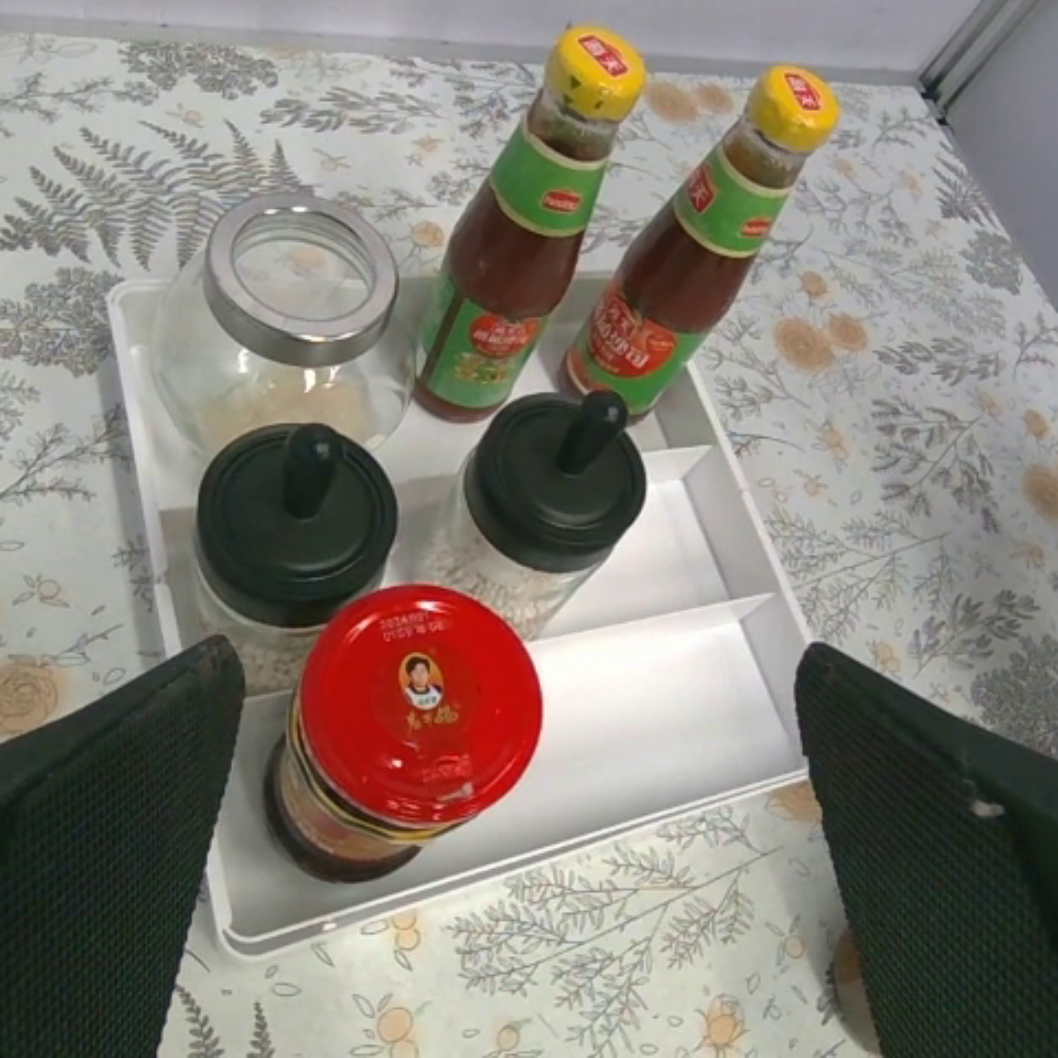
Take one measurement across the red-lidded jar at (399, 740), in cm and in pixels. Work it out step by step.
True size ≈ 6.1 cm
Edges: (325, 630), (457, 825)
Size in the image = √((457 - 325)² + (825 - 630)²) = 235 px
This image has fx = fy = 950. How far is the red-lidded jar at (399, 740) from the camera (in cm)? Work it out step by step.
Distance from the camera = focal length · true size / size in the image = 950 · 6.1 / 235 = 24.7 cm
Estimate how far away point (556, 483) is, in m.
0.326
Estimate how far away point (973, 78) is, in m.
0.786
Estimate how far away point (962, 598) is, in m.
0.524
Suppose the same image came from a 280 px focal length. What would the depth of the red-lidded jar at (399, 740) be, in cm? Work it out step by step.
Distance from the camera = focal length · true size / size in the image = 280 · 6.1 / 235 = 7.3 cm
